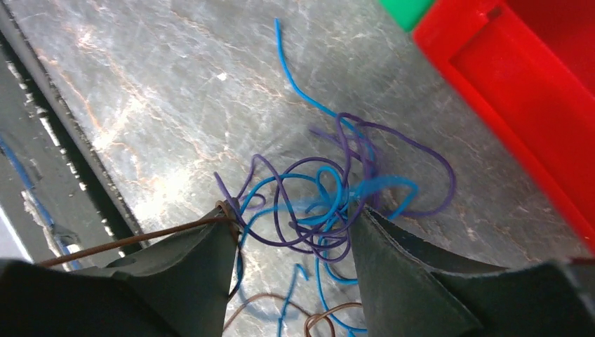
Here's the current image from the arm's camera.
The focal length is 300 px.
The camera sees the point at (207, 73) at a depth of 17.4 cm.
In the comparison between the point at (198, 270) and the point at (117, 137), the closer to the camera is the point at (198, 270).
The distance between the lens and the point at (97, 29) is 20.1 cm.
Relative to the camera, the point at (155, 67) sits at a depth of 18.8 cm.
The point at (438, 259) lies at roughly 7.5 cm from the camera.
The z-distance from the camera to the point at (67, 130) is 24.1 cm.
